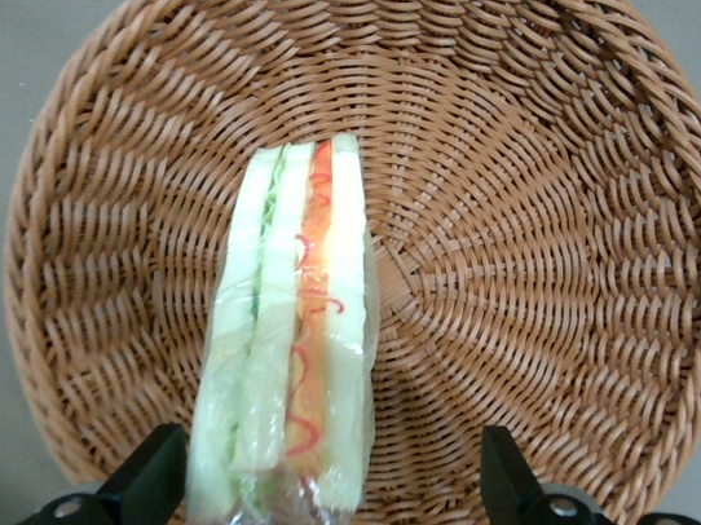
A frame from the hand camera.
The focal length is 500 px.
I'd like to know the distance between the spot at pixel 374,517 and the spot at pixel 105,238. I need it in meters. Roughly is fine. Approx. 0.18 meters.
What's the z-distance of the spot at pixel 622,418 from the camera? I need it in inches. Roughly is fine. Approx. 8 inches.
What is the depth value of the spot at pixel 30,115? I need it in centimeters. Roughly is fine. Approx. 25 centimeters.
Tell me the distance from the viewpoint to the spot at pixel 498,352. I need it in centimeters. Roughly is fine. Approx. 24 centimeters.
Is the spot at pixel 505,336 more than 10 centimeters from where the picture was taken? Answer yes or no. Yes.
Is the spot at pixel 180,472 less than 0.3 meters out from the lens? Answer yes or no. Yes.
